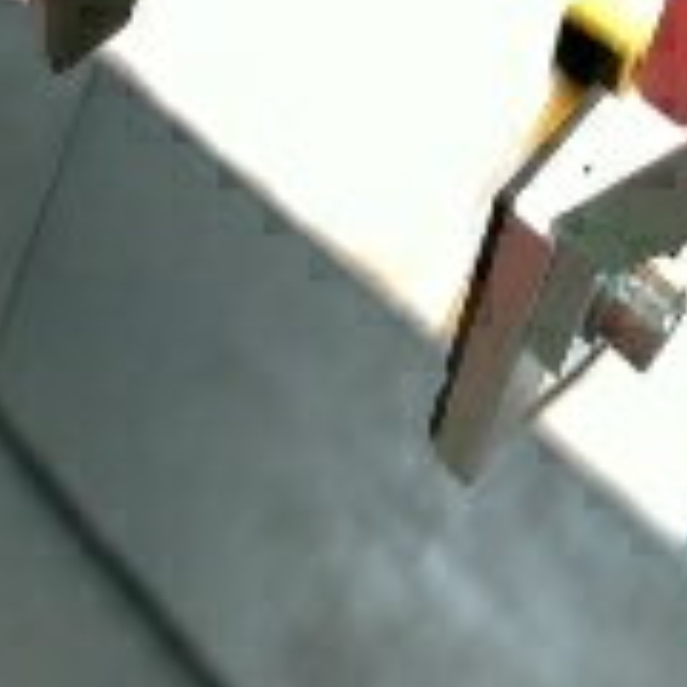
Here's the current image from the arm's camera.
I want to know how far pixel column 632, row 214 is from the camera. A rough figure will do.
4 inches
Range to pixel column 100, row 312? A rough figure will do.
22 inches
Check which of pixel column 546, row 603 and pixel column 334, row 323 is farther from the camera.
Pixel column 334, row 323
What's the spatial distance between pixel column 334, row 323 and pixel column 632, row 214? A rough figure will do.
18 inches
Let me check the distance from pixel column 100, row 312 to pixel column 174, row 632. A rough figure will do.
7 inches
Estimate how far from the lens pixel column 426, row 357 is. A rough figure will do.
21 inches
